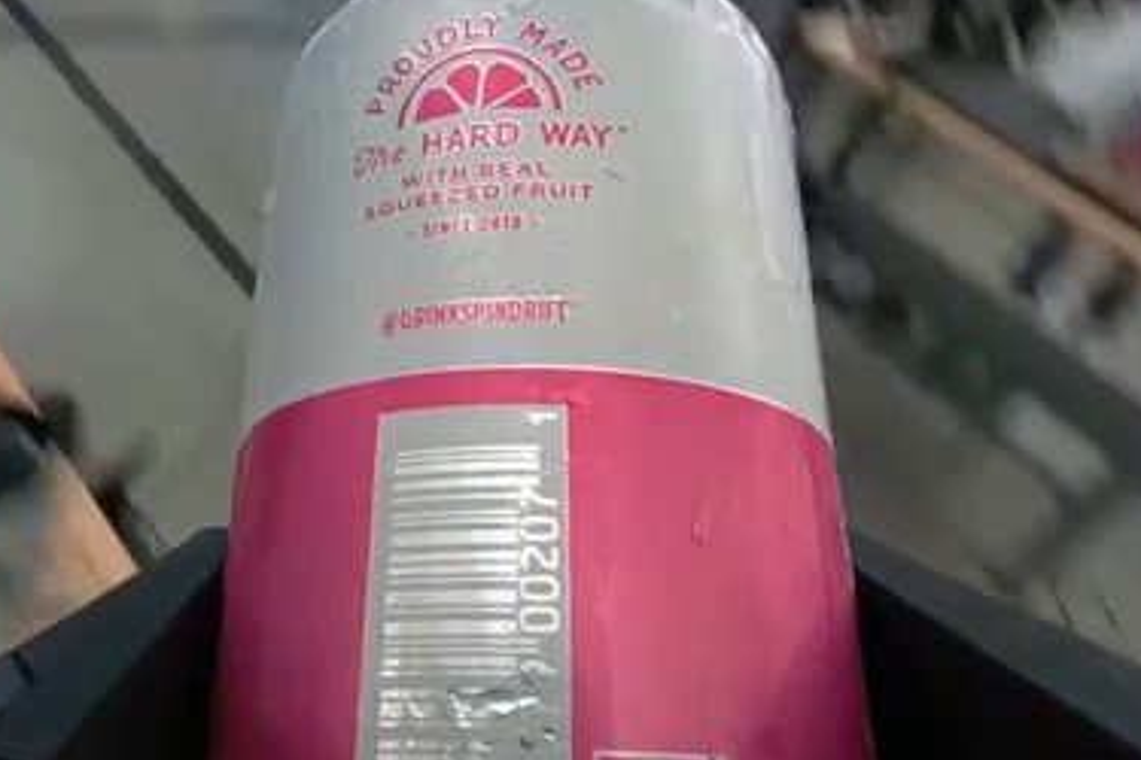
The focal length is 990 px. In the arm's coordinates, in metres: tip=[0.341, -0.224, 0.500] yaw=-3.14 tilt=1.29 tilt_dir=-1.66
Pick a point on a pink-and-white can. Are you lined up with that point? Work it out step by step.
Pink-and-white can: at (521, 299)
Spot straight below the gripper: (535, 561)
Gap right in the picture ≈ -0.014 m
Gap up in the picture ≈ -0.002 m
Picture right, in the arm's axes = (cos(yaw), sin(yaw)) = (cos(-3.14), sin(-3.14)) = (-1.000, -0.002)
Picture up, in the arm's axes = (-sin(yaw), cos(yaw)) = (0.002, -1.000)
Move = gap right × picture right + gap up × picture up = -0.014 × (-1.000, -0.002) + (-0.002) × (0.002, -1.000) = (0.014, 0.002) m
New position = tip + move = (0.341, -0.224) + (0.014, 0.002) = (0.355, -0.222) m
Length of the move = √(0.014² + 0.002²) = 0.014 m
Lined up (within 0.02 m)? 0.014 < 0.02, so yes
